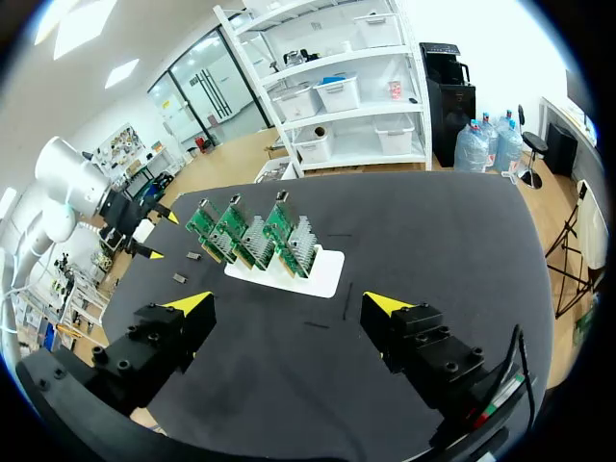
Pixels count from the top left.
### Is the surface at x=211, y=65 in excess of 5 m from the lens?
No

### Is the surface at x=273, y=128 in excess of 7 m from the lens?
No

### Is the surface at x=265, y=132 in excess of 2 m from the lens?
Yes

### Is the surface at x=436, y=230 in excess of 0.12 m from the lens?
Yes

